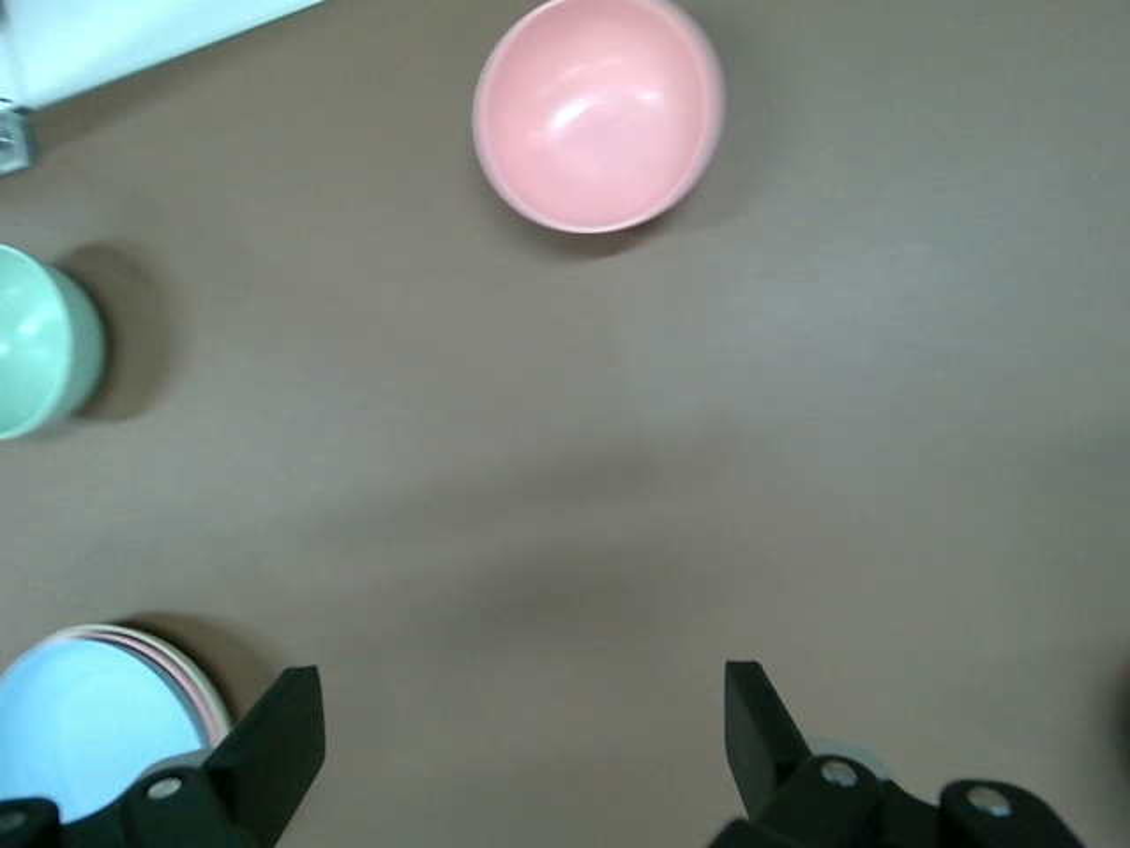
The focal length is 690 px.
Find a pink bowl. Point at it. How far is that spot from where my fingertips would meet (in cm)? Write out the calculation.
Where the fingertips would meet: pixel (524, 675), depth ≈ 16.4 cm
Pink bowl: pixel (597, 115), depth ≈ 42.4 cm
Ahead = object depth − fingertip depth = 42.4 − 16.4 = 26.0 cm
Right of the fingertips ≈ 2.8 cm
Down from the fingertips ≈ -25.3 cm
Straight-line distance = √(ahead² + right² + down²) = √(26.0² + 2.8² + (-25.3)²) = 36.4 cm
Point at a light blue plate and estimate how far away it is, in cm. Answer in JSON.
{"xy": [80, 716], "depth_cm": 49.8}
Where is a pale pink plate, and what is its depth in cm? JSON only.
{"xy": [188, 682], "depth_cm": 48.0}
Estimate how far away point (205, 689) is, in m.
0.48
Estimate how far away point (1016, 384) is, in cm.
39.8
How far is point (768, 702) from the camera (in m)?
0.13
